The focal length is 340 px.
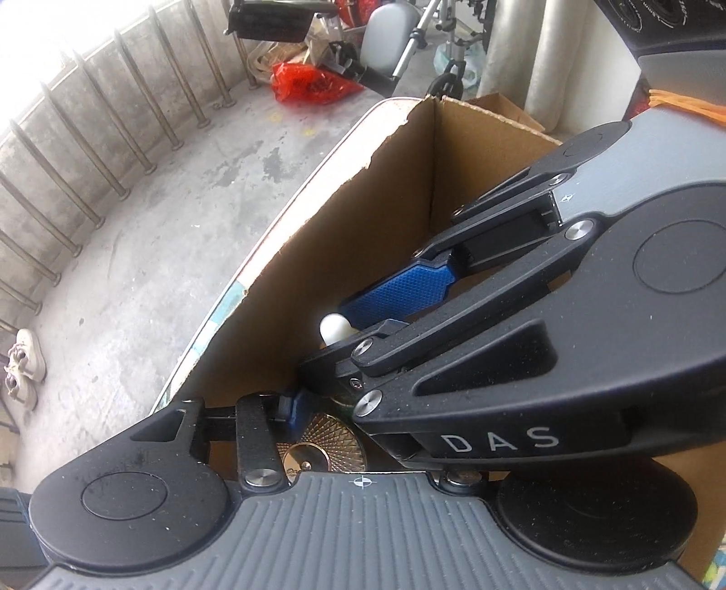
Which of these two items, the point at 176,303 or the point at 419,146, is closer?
the point at 419,146

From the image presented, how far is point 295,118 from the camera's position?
3.493ft

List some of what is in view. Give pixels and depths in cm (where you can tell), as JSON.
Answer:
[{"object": "red bag", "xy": [308, 84], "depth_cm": 97.0}, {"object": "wheelchair", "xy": [408, 41], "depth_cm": 61.0}, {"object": "white bulb", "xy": [334, 328]}]

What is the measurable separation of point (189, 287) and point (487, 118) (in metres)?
0.845

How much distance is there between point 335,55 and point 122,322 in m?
1.121

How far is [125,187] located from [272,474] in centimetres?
138.0

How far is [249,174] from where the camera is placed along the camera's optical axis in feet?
3.160

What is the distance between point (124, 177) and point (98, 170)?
12.9 centimetres

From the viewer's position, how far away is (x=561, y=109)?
797mm

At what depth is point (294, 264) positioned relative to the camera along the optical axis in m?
0.126

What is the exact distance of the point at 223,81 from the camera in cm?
110.0

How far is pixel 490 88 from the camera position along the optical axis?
83.9 centimetres

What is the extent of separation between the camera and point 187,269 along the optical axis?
0.833 m

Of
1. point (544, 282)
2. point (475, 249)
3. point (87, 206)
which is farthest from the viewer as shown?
point (87, 206)

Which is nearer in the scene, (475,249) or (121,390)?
(475,249)

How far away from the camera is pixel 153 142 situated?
1.032 meters

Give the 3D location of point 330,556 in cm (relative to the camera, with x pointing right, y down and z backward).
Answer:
(-0.5, 4.1, -4.3)

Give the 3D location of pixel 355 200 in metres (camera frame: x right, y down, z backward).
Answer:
(-0.003, -0.044, -0.139)
